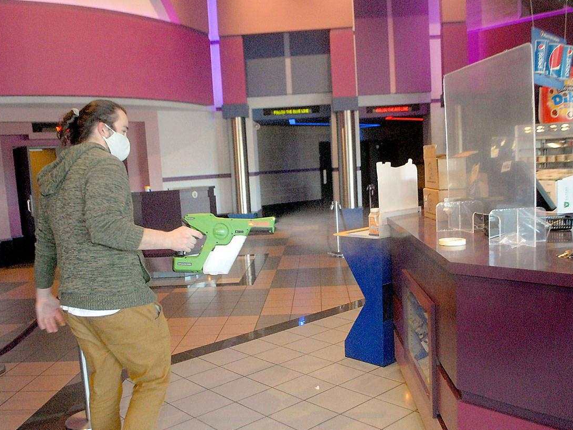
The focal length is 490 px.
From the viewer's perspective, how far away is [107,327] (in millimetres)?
1899

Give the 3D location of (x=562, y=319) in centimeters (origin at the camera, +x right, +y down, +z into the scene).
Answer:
(89, 34, 157)

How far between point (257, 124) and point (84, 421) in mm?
9438

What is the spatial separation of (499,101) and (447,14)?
28.9 ft

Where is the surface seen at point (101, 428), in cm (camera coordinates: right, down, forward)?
(-77, 89, 206)

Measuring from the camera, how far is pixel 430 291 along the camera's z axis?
93.0 inches

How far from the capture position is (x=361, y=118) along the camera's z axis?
12901mm

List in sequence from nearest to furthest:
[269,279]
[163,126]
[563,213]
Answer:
[563,213], [269,279], [163,126]

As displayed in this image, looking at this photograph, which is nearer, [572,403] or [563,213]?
[572,403]

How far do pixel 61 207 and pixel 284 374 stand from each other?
2.10m

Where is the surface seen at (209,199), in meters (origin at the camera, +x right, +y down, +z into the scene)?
(-1.15, -0.23, 7.35)

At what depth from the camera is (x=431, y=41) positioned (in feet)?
35.7

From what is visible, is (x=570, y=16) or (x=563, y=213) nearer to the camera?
(x=563, y=213)

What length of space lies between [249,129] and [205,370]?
8181mm

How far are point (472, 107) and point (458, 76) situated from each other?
0.26 meters

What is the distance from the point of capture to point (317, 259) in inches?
299

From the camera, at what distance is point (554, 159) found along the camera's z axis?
194 inches

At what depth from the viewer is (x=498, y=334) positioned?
176cm

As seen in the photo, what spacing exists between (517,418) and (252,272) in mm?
5355

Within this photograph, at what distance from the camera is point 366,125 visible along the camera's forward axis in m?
15.6

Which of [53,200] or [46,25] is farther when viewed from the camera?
[46,25]

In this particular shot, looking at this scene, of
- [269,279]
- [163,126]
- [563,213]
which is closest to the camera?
[563,213]

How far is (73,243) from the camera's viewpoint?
1.87 meters
